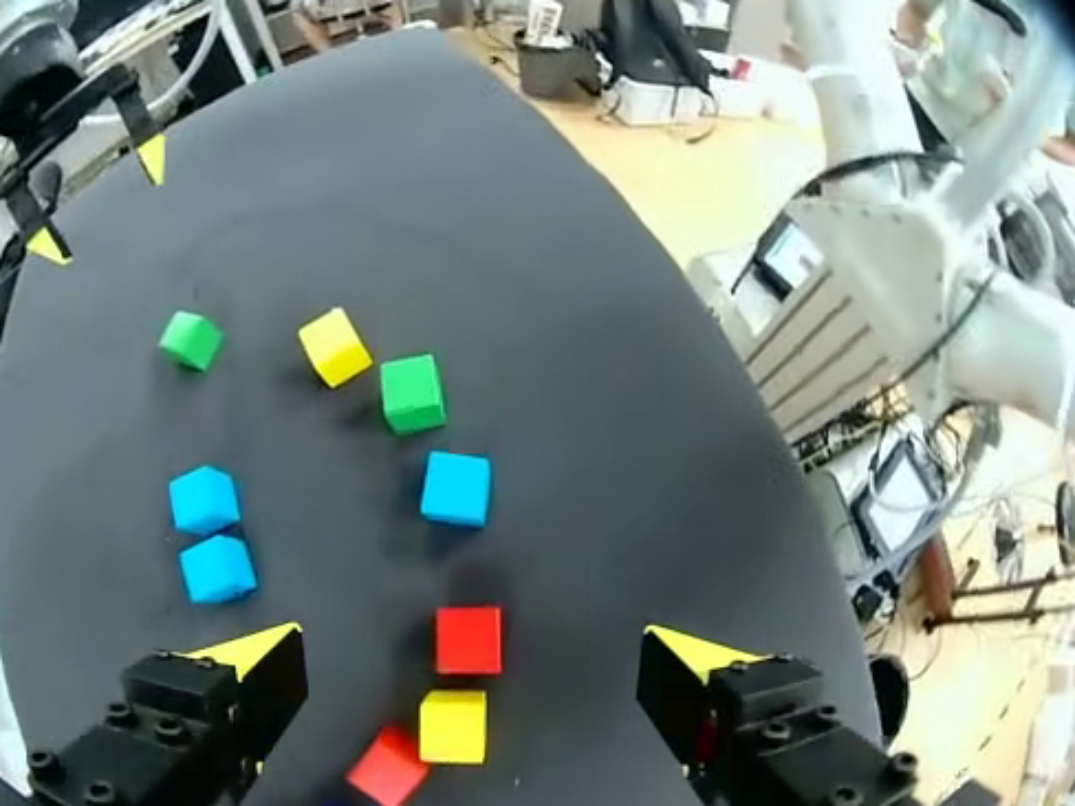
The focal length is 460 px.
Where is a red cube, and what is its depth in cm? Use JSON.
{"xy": [470, 641], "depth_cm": 20.4}
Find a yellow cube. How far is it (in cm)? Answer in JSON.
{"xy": [452, 725], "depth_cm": 19.3}
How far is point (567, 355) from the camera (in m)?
0.273
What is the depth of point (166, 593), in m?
0.249
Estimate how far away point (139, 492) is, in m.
0.270
